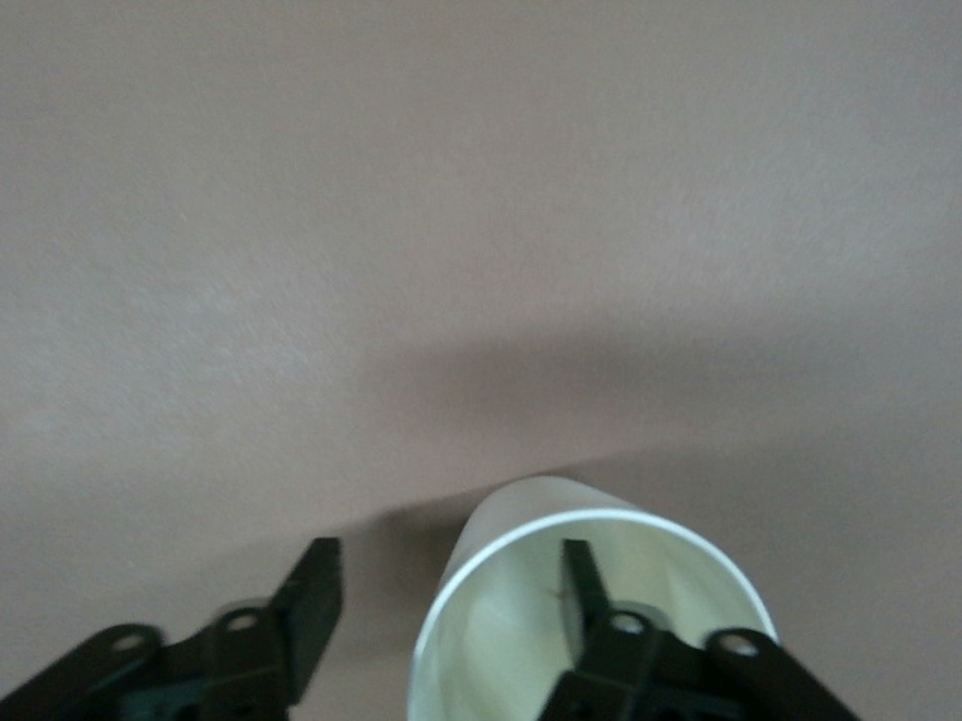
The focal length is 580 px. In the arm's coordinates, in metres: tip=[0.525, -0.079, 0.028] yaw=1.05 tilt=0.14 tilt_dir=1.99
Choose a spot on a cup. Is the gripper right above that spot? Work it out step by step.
Cup: at (504, 639)
Spot straight below the gripper: (447, 553)
Error right in the picture: about 0.019 m
Error up in the picture: about -0.028 m
Picture right, in the arm's axes = (cos(yaw), sin(yaw)) = (cos(1.05), sin(1.05)) = (0.498, 0.867)
Picture up, in the arm's axes = (-sin(yaw), cos(yaw)) = (-0.867, 0.498)
Move = error right * picture right + error up * picture up = 0.019 * (0.498, 0.867) + (-0.028) * (-0.867, 0.498) = (0.034, 0.003) m
Target = tip + move = (0.525, -0.079) + (0.034, 0.003) = (0.559, -0.076) m
Length of the move = sqrt(0.034^2 + 0.003^2) = 0.034 m
Lined up (within 0.02 m)? 0.034 >= 0.02, so no
